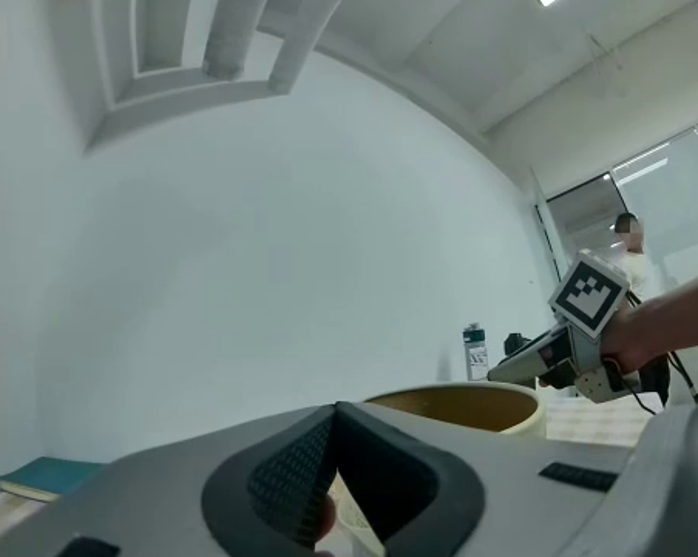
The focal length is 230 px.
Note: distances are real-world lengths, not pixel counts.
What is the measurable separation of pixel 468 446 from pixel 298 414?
69mm

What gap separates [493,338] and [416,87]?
220.1 cm

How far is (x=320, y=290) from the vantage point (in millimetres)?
586

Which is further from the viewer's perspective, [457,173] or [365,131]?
[457,173]

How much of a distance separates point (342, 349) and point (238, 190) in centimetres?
48.6

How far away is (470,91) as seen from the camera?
6.622ft

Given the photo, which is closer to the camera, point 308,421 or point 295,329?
point 308,421

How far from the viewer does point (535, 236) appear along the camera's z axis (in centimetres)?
193.3

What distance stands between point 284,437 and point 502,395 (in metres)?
0.239

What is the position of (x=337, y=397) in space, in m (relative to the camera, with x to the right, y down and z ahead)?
(-0.027, 0.291, 0.529)

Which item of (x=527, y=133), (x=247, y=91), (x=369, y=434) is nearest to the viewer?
(x=369, y=434)

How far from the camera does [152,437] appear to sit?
0.307 meters

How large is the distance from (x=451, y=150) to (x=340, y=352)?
1448mm

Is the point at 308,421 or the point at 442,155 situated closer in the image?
the point at 308,421

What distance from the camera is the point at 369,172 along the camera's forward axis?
822mm

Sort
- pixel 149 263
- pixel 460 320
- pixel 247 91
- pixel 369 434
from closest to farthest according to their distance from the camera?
pixel 369 434
pixel 149 263
pixel 247 91
pixel 460 320

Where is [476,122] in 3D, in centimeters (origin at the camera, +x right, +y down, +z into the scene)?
(157.3, -192.7, 236.8)

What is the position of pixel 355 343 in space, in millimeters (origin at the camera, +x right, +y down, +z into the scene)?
(19, 171, 597)

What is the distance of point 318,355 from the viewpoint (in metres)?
0.536

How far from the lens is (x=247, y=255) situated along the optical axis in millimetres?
512

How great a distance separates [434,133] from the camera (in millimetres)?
1278

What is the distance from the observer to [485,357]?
26.02 inches

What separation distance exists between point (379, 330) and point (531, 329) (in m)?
1.312
